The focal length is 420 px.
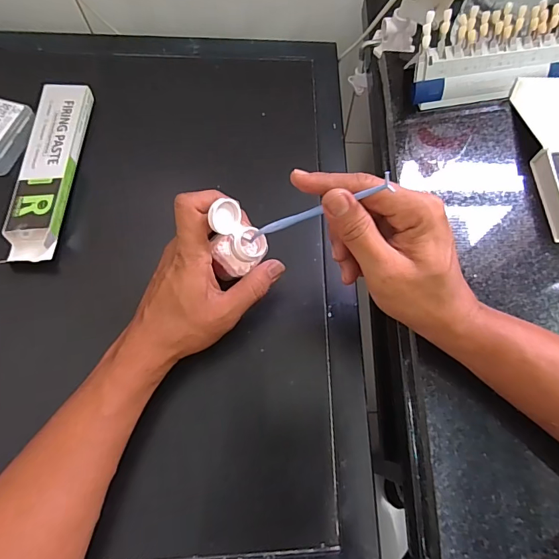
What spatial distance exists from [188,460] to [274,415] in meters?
0.079

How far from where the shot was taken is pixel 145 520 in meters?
0.369

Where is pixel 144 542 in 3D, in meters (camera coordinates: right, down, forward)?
(-0.102, 0.202, 0.364)

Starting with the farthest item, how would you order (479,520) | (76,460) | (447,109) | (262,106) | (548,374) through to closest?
(262,106) → (447,109) → (76,460) → (479,520) → (548,374)

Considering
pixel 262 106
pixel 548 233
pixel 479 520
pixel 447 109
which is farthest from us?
pixel 262 106

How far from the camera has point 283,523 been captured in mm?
365

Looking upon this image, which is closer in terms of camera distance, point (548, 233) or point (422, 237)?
point (422, 237)

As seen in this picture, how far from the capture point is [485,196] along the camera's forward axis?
378mm

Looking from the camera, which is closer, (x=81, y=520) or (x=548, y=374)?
(x=548, y=374)

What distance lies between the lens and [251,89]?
1.654ft

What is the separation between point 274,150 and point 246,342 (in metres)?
0.223

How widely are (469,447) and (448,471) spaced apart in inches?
0.92

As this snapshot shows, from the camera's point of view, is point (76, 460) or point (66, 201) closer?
point (76, 460)

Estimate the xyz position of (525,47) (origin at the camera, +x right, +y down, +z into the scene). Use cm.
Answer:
(24.8, -23.3, 37.6)

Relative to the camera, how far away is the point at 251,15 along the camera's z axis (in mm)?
603

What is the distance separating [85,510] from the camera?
338mm

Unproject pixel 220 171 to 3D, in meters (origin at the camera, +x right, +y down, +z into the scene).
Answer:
(-0.065, -0.125, 0.474)

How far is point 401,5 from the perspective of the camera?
1.326ft

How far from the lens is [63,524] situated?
32.1cm

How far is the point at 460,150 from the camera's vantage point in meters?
0.394

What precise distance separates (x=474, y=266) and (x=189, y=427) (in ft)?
0.936

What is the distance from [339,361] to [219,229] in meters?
0.169

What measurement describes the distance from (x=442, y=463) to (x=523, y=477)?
58mm
